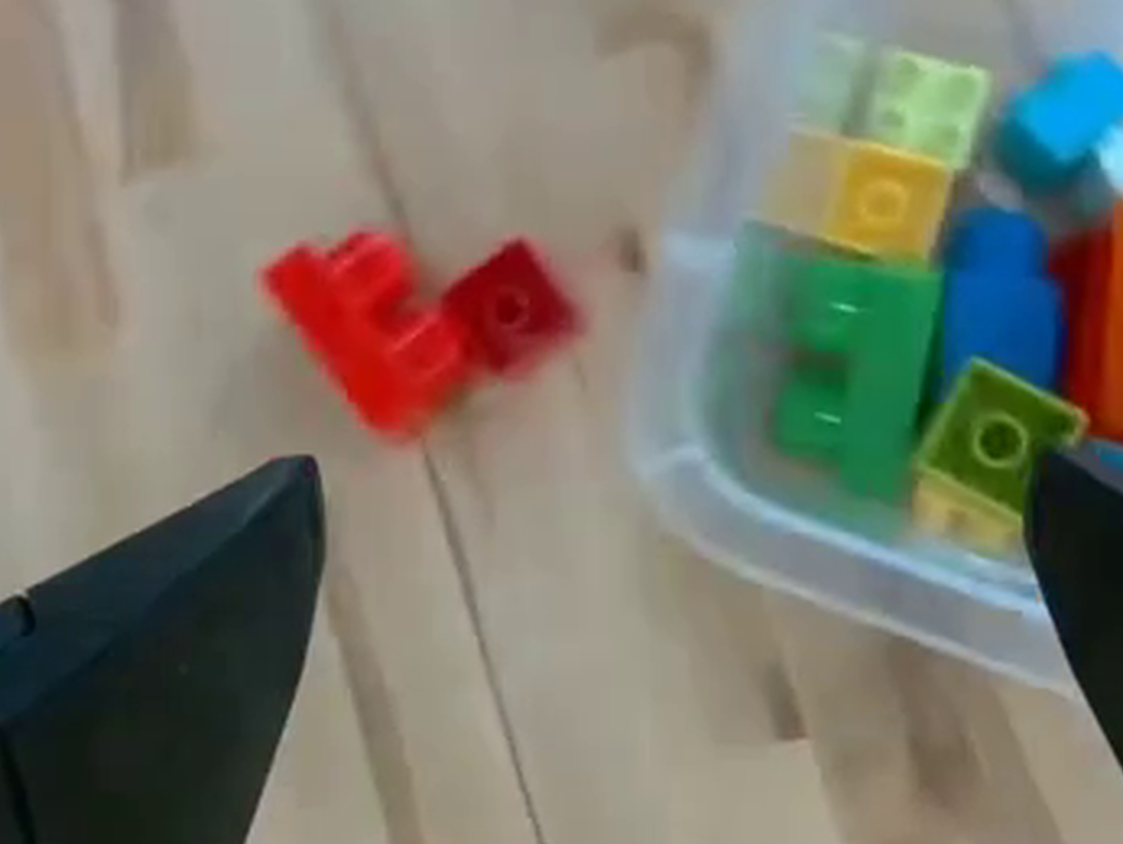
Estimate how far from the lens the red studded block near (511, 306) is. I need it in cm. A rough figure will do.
About 32 cm from the camera.
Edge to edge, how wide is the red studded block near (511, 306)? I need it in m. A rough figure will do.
Something like 0.03 m.
